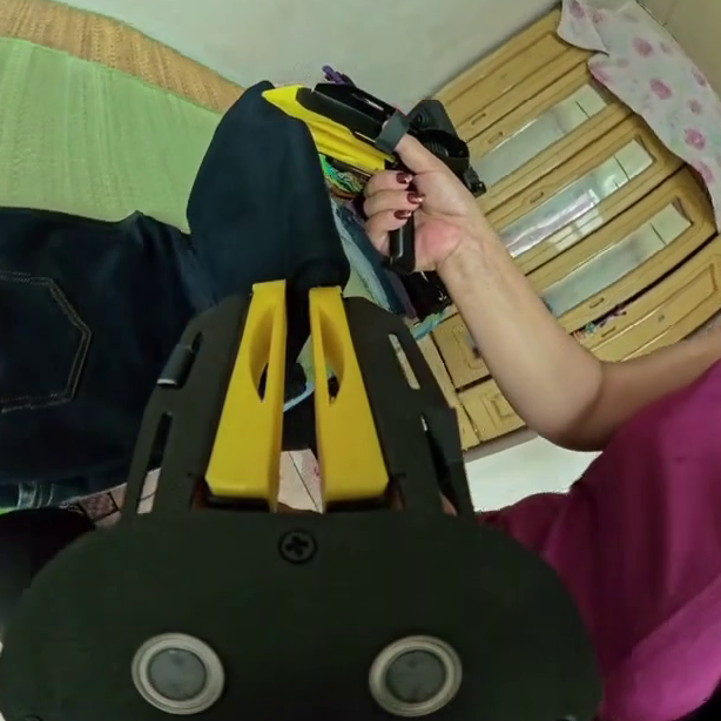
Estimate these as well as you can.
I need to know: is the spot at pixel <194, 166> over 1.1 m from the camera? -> No
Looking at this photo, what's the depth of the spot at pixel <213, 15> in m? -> It's about 0.724 m away.
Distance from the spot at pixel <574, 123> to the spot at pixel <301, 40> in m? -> 1.703 m
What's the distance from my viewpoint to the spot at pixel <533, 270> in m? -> Its depth is about 1.917 m.
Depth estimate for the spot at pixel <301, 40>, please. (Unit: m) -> That's 1.027 m.
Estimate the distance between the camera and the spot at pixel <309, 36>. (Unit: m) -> I'd estimate 1.027 m.
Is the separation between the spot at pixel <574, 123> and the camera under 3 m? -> Yes
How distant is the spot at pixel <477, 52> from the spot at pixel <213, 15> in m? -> Looks like 1.723 m.
